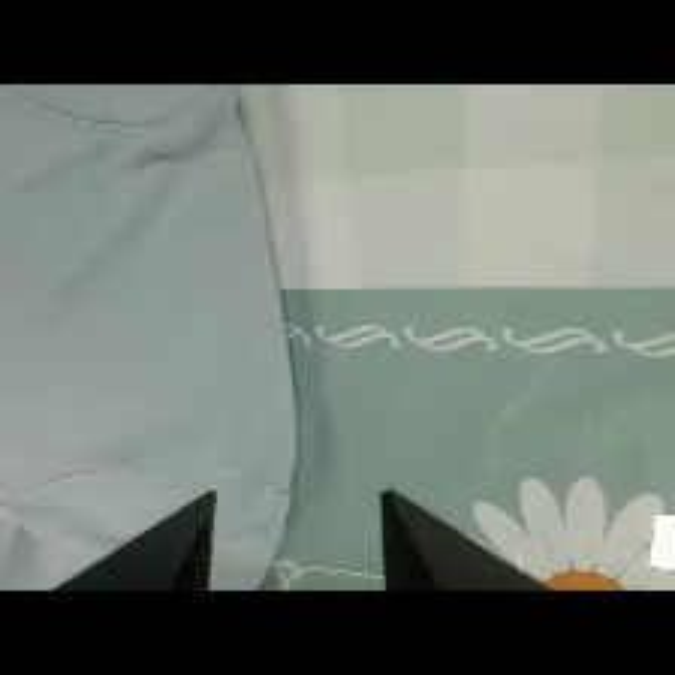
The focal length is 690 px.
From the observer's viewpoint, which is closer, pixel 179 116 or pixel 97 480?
pixel 179 116

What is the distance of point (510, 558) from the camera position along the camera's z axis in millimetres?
284

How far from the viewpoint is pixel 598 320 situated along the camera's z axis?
0.234m

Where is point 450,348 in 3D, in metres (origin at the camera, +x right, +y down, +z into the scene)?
(0.059, -0.010, 0.257)

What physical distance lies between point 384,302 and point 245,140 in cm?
7.9

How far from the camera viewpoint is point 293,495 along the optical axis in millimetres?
314

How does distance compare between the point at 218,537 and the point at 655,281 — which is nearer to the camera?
the point at 655,281

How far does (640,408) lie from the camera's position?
0.791ft

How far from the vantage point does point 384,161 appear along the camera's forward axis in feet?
0.781

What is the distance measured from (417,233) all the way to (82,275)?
0.494ft

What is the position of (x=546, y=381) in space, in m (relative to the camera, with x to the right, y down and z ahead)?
(0.092, 0.002, 0.249)

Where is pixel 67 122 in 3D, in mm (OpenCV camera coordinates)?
(-90, -101, 276)

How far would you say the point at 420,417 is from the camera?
27.4cm

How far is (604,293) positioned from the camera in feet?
0.755

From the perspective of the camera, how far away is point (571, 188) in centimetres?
22.1

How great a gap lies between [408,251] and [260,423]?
0.337 ft

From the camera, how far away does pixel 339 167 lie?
0.244 meters

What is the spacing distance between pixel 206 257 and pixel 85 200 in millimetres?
58

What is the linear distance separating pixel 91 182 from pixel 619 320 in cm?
20.8

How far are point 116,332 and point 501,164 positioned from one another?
179 millimetres
